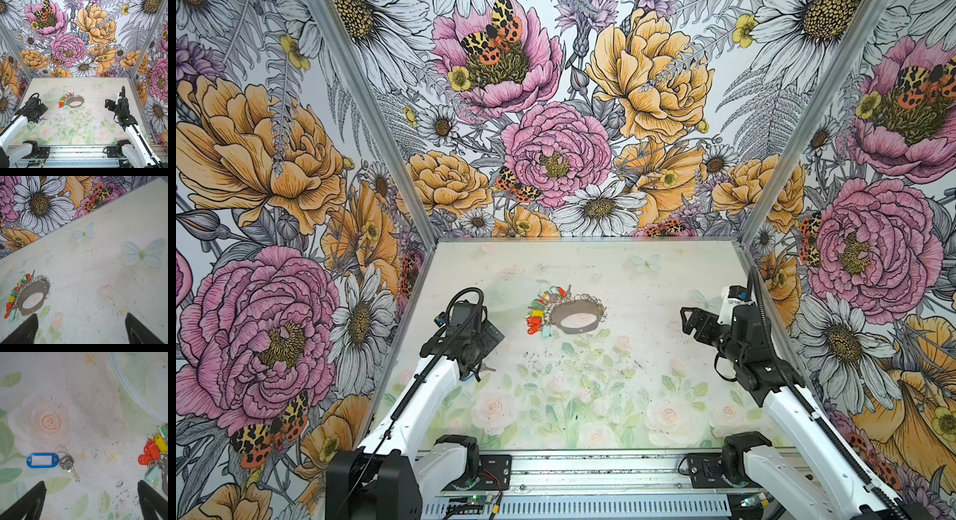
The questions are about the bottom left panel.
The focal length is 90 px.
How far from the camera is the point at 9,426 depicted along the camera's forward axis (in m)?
0.154

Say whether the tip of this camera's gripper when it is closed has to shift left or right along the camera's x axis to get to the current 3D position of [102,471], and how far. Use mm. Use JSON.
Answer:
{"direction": "right", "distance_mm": 30}

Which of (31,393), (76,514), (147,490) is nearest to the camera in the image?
(147,490)

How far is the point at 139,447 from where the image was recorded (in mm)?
211

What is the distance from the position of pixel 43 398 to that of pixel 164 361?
0.298 meters

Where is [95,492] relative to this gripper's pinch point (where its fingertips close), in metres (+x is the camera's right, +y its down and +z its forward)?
(0.016, 0.058, 0.096)

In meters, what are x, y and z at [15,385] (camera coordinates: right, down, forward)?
(-0.105, -0.072, 0.152)

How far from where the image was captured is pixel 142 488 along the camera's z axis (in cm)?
8.4

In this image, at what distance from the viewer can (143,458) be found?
0.695 ft

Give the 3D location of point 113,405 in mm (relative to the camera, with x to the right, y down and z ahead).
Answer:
(63, -60, 190)

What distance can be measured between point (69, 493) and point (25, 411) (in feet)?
0.496

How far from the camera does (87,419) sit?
179 mm

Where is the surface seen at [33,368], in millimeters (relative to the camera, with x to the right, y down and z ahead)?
(-80, -101, 156)

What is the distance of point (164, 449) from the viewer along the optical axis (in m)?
0.218

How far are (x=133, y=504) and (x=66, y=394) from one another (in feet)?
0.879

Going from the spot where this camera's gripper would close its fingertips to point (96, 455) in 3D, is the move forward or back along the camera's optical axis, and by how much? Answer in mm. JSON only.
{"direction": "forward", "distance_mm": 92}

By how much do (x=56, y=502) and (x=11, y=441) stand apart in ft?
0.402

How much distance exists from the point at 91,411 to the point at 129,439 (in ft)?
0.343

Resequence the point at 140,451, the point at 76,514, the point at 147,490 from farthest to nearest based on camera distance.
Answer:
1. the point at 140,451
2. the point at 76,514
3. the point at 147,490

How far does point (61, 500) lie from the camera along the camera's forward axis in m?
0.178

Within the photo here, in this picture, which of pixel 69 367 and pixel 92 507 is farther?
pixel 92 507

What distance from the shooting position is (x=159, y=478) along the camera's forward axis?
0.231 m

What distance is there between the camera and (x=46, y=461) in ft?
0.549

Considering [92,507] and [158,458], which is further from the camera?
[158,458]

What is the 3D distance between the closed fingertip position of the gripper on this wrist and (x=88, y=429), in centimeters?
10.5

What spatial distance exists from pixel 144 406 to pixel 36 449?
0.787ft

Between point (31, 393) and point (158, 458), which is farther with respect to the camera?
point (158, 458)
